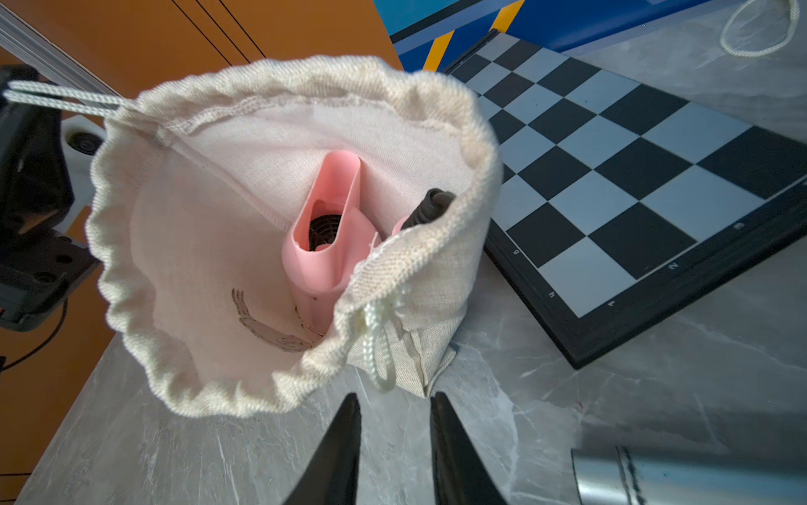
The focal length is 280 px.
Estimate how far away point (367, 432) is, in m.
0.229
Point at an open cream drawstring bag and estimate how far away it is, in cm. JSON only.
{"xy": [187, 349], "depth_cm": 10.9}
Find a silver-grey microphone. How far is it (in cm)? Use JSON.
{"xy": [677, 476], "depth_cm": 12.7}
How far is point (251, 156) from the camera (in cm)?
14.0
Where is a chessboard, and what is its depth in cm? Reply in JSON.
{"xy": [633, 175], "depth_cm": 18.4}
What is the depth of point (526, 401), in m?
0.188
